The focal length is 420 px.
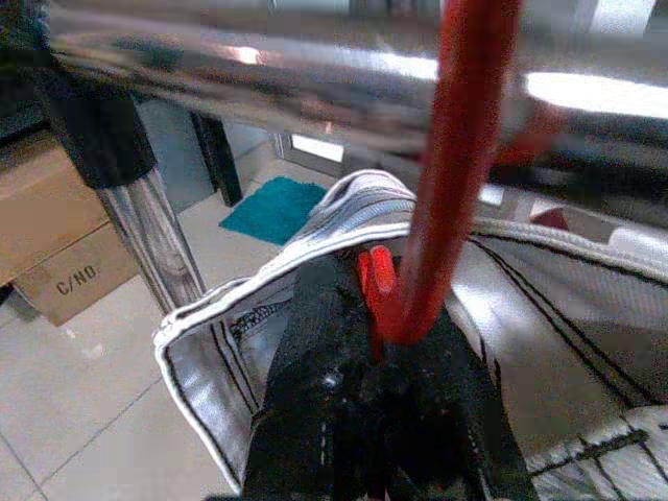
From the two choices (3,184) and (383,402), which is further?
(3,184)

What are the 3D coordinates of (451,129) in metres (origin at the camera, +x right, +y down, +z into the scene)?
(0.017, -0.017, 0.061)

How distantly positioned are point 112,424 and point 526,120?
1.121 m

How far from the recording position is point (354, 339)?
63 millimetres

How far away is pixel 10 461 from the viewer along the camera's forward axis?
35.79 inches

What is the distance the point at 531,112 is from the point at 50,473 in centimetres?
115.7

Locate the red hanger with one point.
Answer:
(451, 177)

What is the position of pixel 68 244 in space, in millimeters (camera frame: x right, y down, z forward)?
(-691, 3, 1086)

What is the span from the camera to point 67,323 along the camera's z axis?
1159 millimetres

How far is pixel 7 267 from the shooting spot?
3.258ft

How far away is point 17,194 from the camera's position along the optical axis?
3.113ft

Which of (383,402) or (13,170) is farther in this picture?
(13,170)

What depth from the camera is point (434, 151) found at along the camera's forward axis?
0.062 metres

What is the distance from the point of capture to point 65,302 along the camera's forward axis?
3.745 ft

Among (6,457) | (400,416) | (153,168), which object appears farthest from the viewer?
(6,457)

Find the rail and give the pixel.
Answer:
(314,78)

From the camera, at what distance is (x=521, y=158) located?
0.222ft

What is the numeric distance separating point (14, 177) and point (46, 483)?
0.671m
